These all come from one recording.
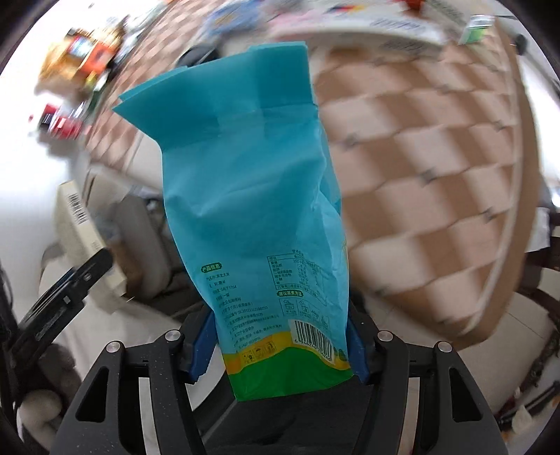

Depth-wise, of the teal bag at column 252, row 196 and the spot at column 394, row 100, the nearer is the teal bag at column 252, row 196.
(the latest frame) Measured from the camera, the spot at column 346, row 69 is 16.6 centimeters away.
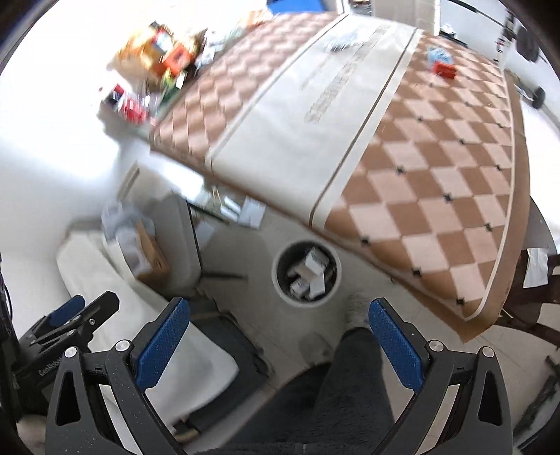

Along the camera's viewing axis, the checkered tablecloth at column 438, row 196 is 24.0 centimeters out.
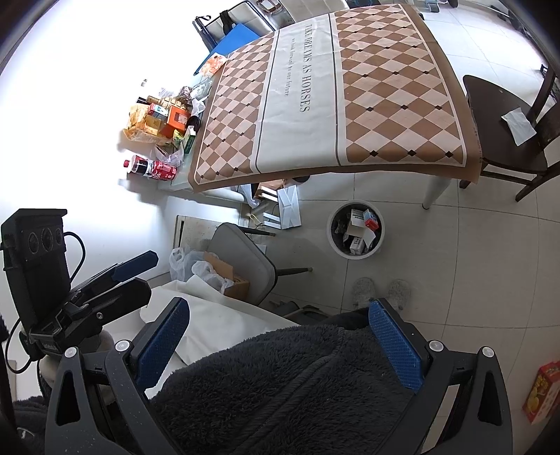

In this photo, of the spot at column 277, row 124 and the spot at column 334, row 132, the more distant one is the spot at column 277, row 124.
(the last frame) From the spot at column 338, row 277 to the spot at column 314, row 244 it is 21.9 centimeters.
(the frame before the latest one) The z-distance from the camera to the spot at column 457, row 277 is 20.7 centimeters.
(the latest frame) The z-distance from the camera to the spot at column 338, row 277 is 105.2 centimeters.
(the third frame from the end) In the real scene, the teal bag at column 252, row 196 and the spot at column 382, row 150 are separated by 14.5 centimeters, point to point.
